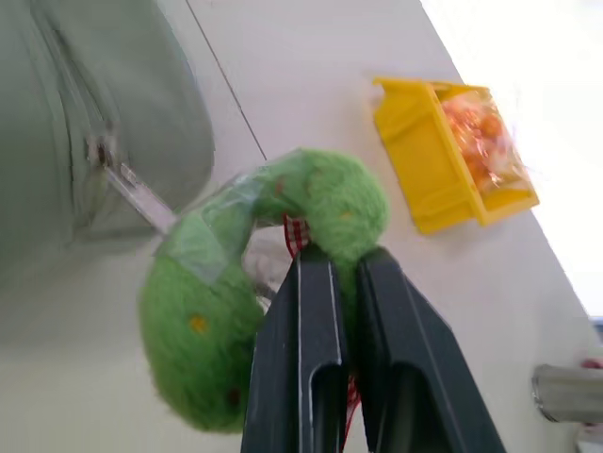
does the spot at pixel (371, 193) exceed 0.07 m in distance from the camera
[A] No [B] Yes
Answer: B
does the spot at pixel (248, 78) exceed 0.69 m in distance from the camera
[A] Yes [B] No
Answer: B
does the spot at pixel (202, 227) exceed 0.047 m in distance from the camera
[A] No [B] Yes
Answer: B
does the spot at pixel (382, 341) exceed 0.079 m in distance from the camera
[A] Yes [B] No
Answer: B
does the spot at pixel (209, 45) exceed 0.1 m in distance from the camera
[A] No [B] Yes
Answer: B
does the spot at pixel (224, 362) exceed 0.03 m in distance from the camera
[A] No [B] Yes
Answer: B
